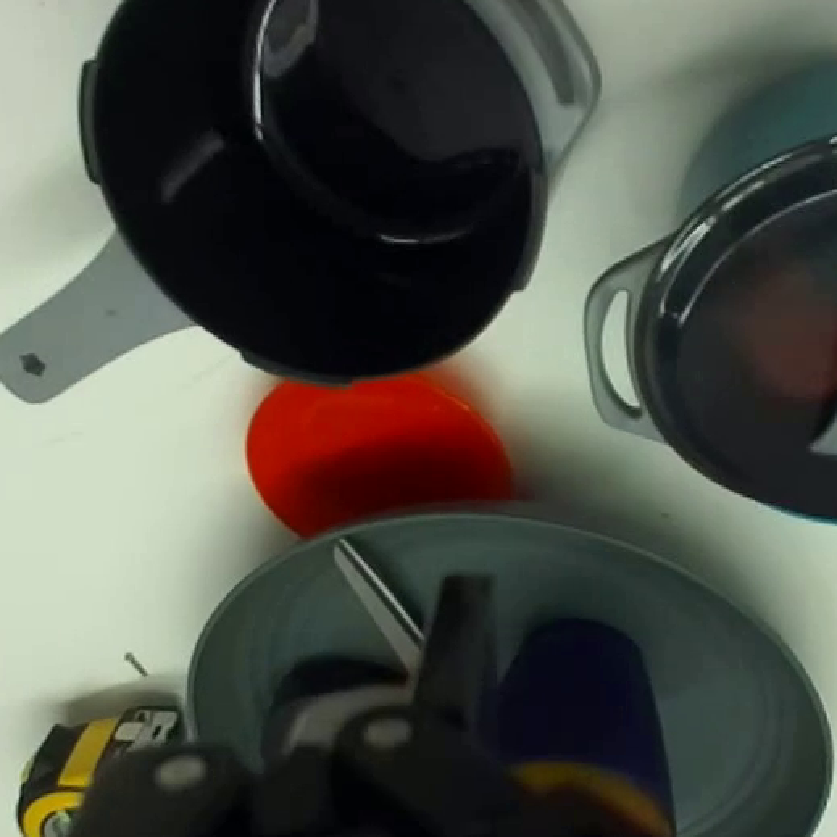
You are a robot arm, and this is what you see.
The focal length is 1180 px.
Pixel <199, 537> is 0 cm above the table.
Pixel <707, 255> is 9 cm above the table.
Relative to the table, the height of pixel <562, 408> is 0 cm.
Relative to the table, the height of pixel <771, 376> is 9 cm.
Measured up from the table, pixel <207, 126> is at 4 cm.
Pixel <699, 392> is 9 cm above the table.
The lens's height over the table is 36 cm.
